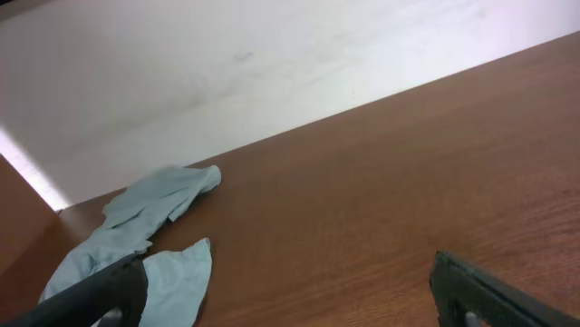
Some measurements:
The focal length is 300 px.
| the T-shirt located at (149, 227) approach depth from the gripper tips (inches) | 11.2 |
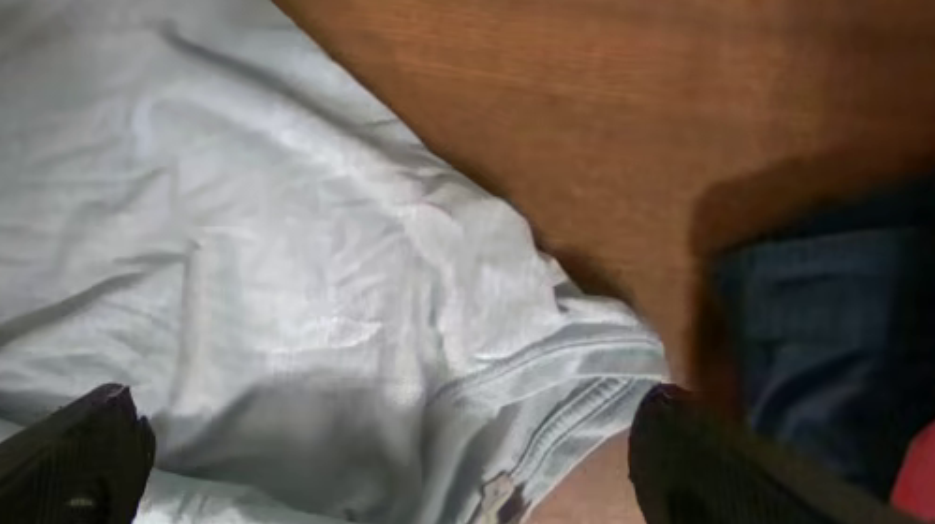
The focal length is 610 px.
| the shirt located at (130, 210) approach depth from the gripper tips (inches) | 7.8 |
